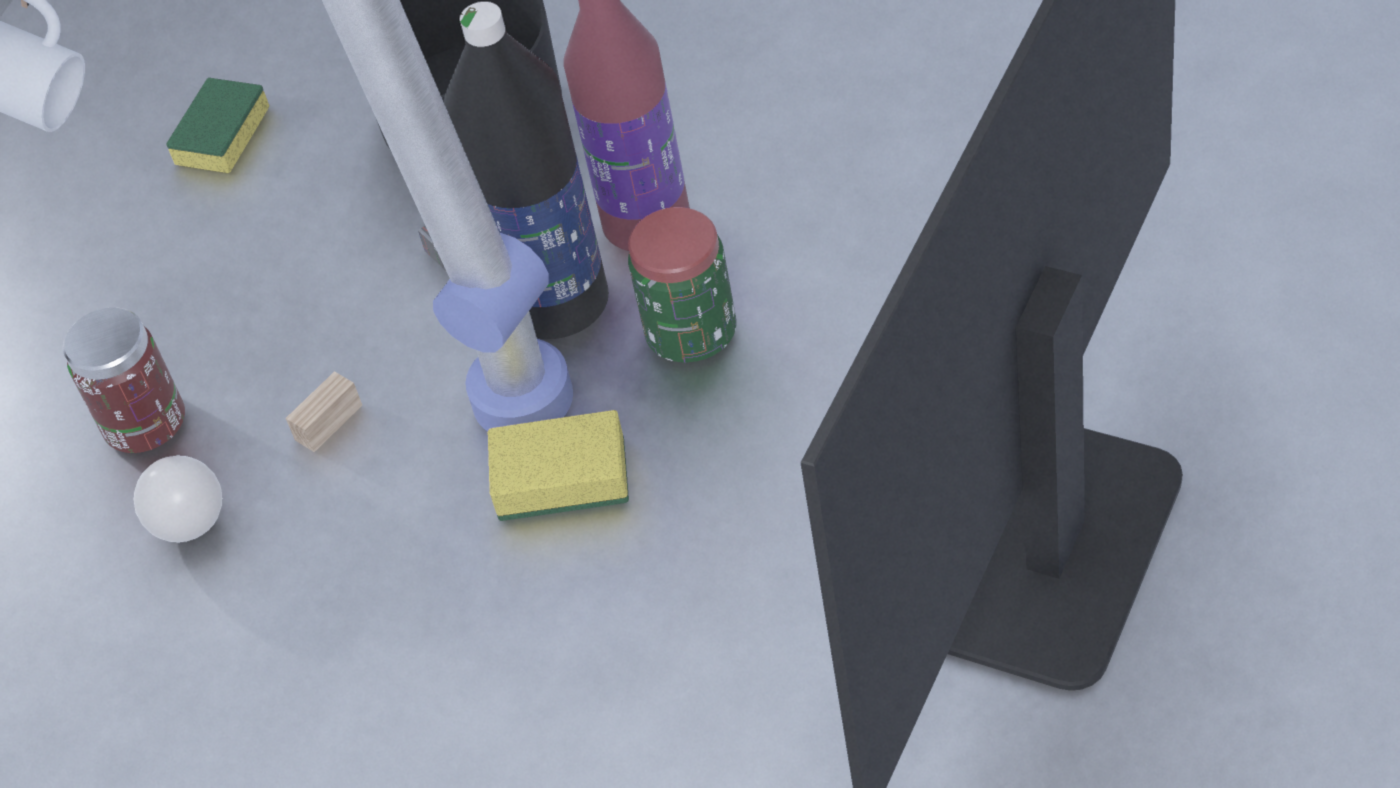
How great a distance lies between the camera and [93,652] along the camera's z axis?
1802 mm

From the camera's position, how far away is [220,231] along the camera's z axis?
206.9 centimetres

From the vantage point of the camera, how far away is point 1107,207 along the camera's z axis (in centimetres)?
167.6

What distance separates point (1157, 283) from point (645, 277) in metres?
0.41

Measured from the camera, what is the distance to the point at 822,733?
5.496 ft

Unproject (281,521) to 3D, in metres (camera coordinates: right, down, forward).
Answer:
(-0.326, 0.099, 1.858)

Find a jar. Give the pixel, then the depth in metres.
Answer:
[123,380], 1.851 metres

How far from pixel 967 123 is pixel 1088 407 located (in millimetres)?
325

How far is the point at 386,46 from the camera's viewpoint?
1603mm

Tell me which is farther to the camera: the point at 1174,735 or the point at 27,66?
the point at 27,66

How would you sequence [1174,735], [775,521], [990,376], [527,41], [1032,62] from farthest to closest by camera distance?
[527,41], [775,521], [1174,735], [990,376], [1032,62]

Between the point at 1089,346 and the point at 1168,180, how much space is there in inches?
7.42

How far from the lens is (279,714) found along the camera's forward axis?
174.5cm

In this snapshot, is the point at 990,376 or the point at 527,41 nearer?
the point at 990,376

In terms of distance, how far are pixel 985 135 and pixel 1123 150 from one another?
0.35m

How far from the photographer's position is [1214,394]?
1.82m

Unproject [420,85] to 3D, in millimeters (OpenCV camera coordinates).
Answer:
(-192, -211, 1637)

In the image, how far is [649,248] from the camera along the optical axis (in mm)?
1837
